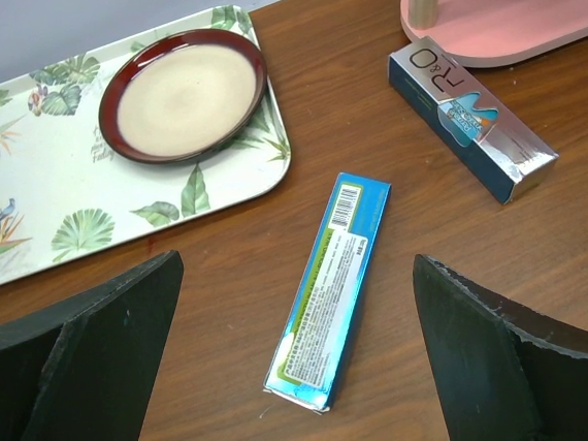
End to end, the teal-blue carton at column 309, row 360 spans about 187 mm.
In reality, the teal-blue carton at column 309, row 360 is 50 mm wide.
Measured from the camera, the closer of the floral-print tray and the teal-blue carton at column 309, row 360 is the teal-blue carton.
